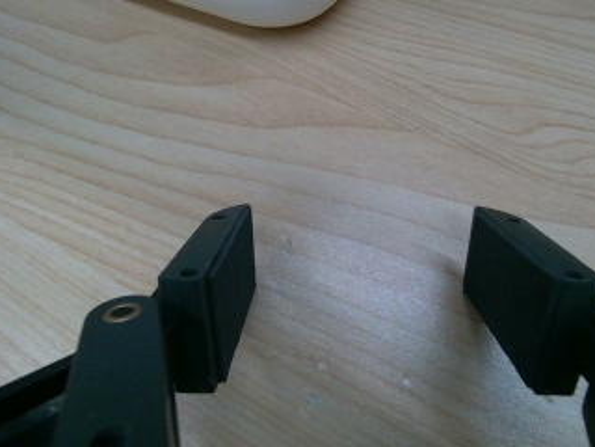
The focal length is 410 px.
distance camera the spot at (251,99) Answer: 14.1 centimeters.
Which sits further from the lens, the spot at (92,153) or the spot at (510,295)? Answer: The spot at (92,153).
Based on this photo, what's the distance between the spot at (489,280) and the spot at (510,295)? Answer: 0.7 centimeters.
